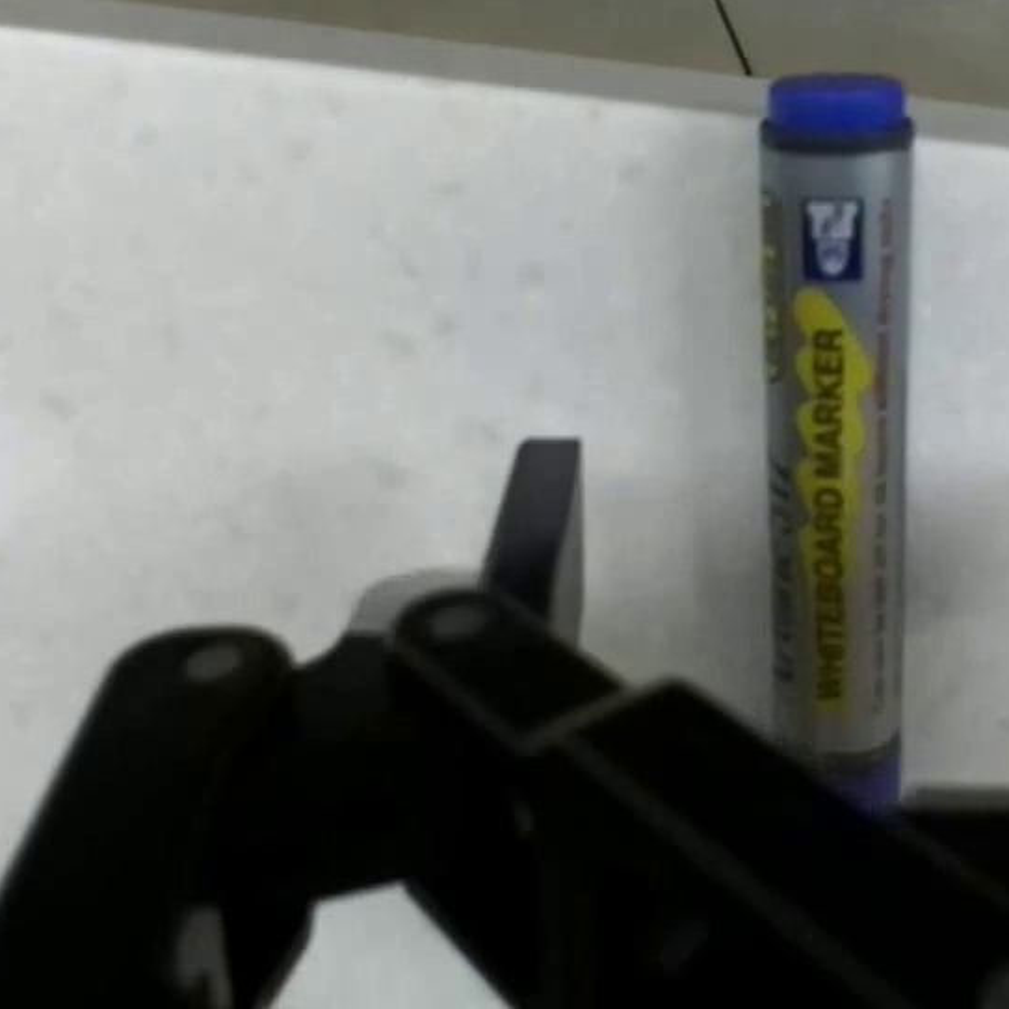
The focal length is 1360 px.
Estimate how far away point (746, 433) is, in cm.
18.9
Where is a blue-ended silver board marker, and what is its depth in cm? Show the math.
Location: (837, 132)
Opposite edges: (767, 440), (903, 442)
Size in the image = √((903 - 767)² + (442 - 440)²) = 136 px
True size ≈ 1.7 cm
Depth = focal length · true size / size in the image = 1360 · 1.7 / 136 = 17.0 cm
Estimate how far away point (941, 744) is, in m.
0.205
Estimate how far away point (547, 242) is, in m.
0.180
